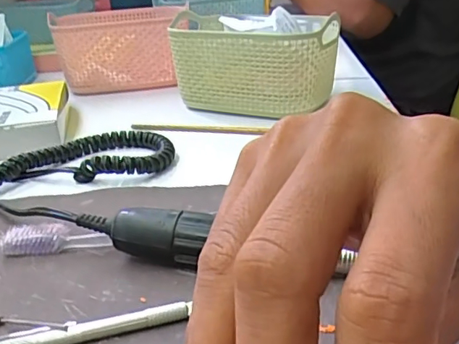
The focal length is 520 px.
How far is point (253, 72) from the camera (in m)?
0.496
